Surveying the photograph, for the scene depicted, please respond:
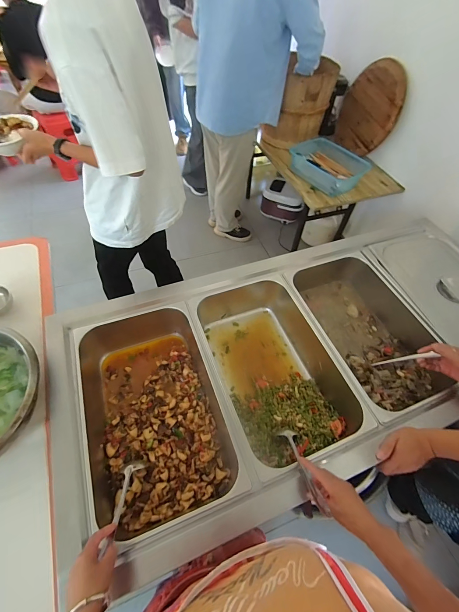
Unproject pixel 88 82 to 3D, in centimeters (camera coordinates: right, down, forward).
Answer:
(-29.0, -46.0, 58.7)

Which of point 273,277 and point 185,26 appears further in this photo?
point 185,26

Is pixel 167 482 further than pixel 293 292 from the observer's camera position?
No

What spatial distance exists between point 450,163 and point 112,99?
1.521 metres

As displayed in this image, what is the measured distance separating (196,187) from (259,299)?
5.375ft

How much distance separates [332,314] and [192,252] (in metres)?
1.742

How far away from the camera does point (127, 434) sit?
0.715 m

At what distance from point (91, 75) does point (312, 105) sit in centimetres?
127.7

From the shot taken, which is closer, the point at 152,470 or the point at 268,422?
the point at 152,470

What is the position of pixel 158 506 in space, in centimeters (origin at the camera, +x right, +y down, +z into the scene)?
(-15.7, 44.4, 63.0)

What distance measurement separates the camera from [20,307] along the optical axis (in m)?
0.847

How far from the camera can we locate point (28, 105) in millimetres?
1904

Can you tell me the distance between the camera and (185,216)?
2.369 m

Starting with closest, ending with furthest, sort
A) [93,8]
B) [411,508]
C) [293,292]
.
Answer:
[93,8] → [293,292] → [411,508]

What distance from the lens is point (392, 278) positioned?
0.924 metres

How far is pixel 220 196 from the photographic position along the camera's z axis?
5.788ft

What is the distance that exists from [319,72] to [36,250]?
4.902 feet

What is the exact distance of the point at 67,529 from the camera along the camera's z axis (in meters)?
0.511

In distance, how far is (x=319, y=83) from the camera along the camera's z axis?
1395 mm

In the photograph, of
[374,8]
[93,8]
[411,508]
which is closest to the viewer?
[93,8]

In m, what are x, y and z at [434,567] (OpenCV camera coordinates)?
(0.739, 0.942, 1.026)

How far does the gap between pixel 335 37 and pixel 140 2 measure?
126.4cm

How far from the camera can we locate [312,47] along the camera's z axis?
1.146 meters
